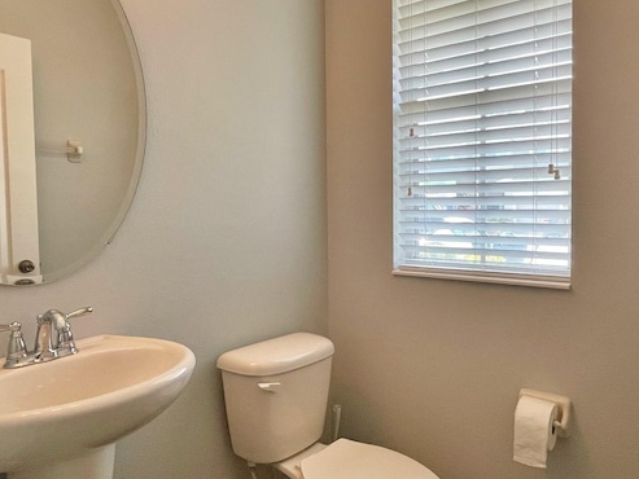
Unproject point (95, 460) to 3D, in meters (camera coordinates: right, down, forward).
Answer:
(-0.51, 0.50, 1.07)

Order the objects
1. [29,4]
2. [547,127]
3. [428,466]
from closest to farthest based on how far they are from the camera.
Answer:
[29,4], [547,127], [428,466]

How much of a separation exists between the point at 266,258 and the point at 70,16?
95 cm

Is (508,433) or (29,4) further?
(508,433)

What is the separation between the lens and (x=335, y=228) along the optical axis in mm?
1967

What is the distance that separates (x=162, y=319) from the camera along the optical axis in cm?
141

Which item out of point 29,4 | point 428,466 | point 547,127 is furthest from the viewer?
point 428,466

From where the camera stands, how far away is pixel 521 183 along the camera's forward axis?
148 centimetres

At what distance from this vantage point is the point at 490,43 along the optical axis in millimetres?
1518

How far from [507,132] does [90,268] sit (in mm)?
1350

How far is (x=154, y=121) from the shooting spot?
1.37 m

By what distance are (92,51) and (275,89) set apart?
0.66 m

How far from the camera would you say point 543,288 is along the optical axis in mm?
1418

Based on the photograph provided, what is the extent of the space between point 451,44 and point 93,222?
132 cm

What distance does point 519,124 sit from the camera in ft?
4.83

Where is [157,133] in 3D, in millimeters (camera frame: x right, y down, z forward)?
(-485, -318, 1378)

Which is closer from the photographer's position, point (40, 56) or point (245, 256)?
point (40, 56)

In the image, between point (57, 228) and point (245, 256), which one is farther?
point (245, 256)

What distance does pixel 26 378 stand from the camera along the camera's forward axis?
3.38 feet

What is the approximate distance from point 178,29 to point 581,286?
57.9 inches

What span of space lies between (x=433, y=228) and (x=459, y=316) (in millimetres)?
339

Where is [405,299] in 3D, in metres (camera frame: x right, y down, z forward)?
(0.34, 0.23, 1.76)

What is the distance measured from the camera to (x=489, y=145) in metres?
1.54
